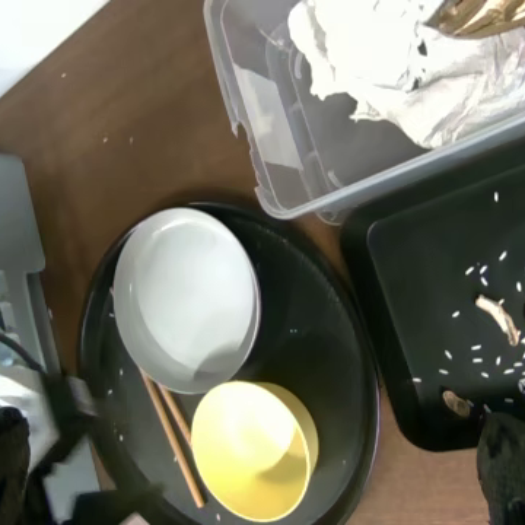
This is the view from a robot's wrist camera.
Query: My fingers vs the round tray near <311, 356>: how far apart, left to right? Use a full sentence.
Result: The left/right gap between the gripper fingers and the round tray measures 5.2 centimetres right.
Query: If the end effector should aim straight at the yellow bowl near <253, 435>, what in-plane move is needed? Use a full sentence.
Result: To face the yellow bowl head-on, the hand should translate 0.0 centimetres right and 27.0 centimetres down.
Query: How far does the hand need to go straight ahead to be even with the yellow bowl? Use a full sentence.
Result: The approach-axis offset between the TCP and the yellow bowl is 27.2 centimetres.
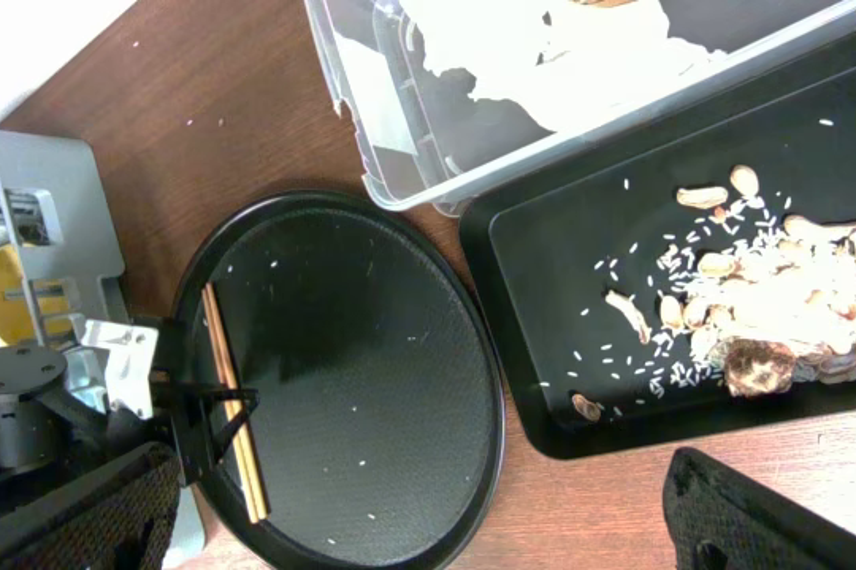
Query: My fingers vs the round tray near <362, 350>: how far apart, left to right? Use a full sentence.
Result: The left/right gap between the gripper fingers and the round tray measures 5.1 centimetres left.
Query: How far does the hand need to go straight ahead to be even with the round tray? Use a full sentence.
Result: The approach-axis offset between the TCP and the round tray is 31.0 centimetres.
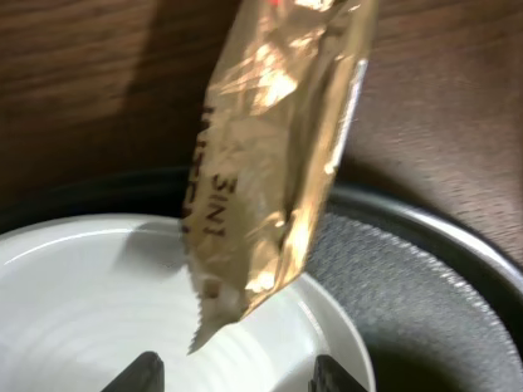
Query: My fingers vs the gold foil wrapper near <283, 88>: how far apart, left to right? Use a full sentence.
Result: The left/right gap between the gripper fingers and the gold foil wrapper measures 1.4 centimetres right.
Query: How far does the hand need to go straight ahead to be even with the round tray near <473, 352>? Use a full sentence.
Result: The approach-axis offset between the TCP and the round tray is 6.9 centimetres.
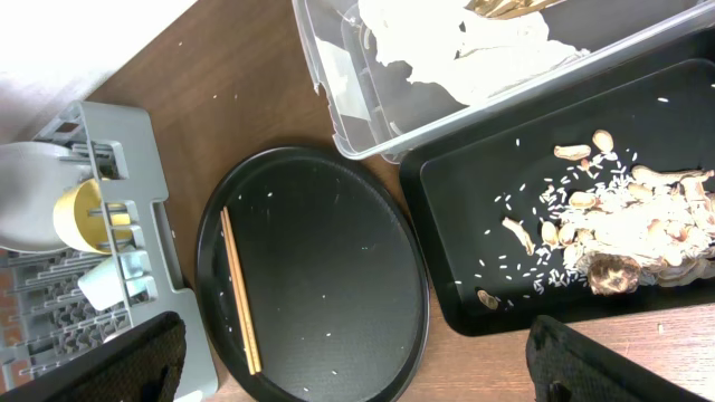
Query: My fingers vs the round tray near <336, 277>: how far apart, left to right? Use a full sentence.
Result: The left/right gap between the gripper fingers and the round tray near <336, 277> measures 2.4 centimetres left.
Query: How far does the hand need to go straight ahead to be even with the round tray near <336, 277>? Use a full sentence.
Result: The approach-axis offset between the TCP and the round tray near <336, 277> is 29.7 centimetres.
